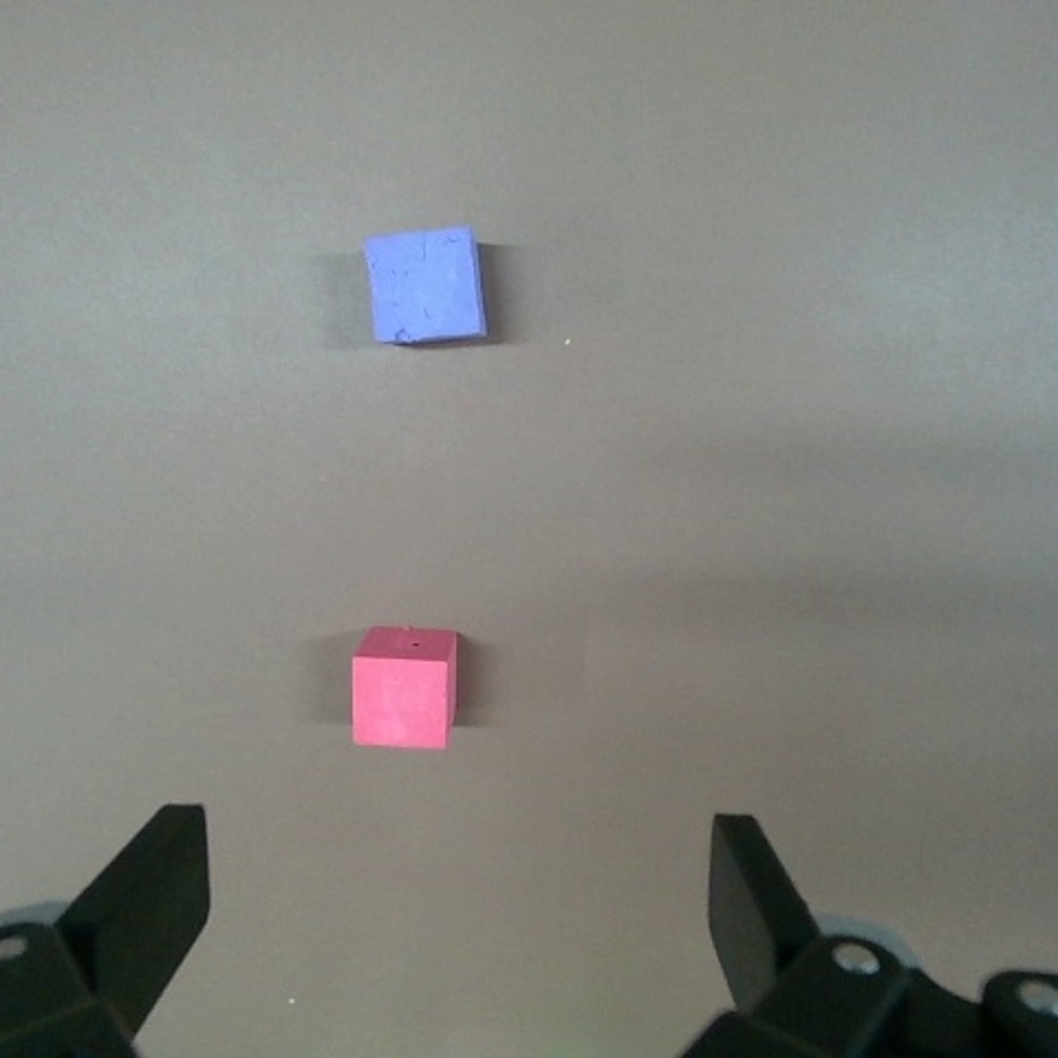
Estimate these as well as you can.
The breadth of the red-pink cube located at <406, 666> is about 2.5 in.
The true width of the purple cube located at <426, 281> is 2.5 in.
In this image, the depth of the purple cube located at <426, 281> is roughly 19.0 in.
